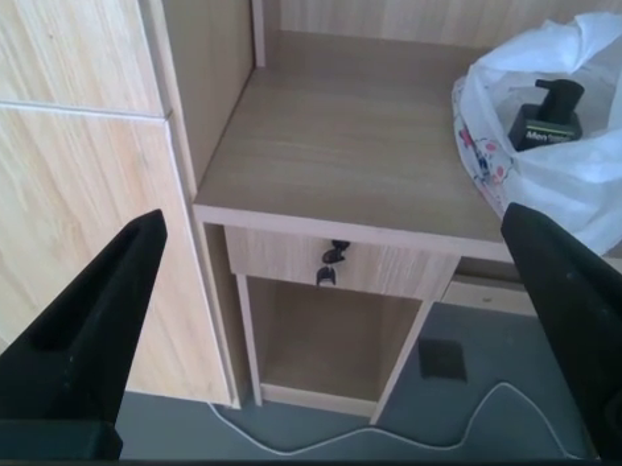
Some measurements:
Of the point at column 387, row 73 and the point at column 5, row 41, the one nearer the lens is the point at column 5, row 41.
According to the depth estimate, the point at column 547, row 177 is 411 millimeters from the camera.
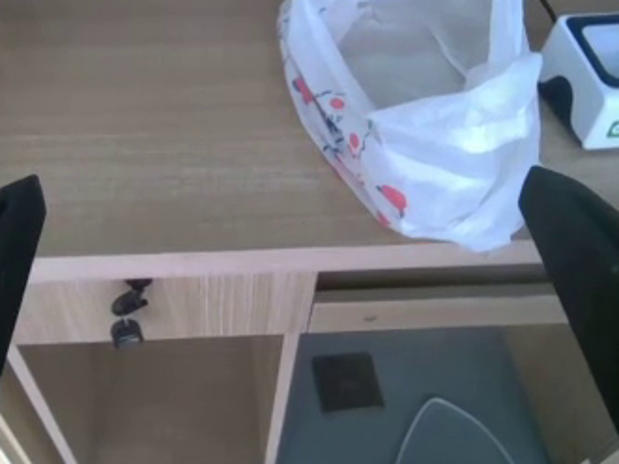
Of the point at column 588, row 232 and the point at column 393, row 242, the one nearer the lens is the point at column 588, row 232.
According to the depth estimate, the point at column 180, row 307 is 488 millimeters from the camera.
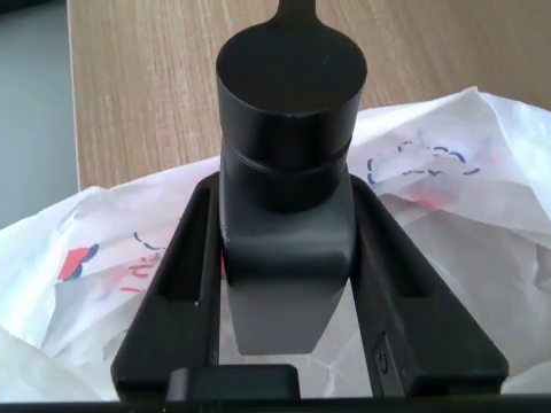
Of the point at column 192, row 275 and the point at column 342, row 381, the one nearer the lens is the point at column 192, row 275.
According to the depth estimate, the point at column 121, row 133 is 253 millimeters from the camera.
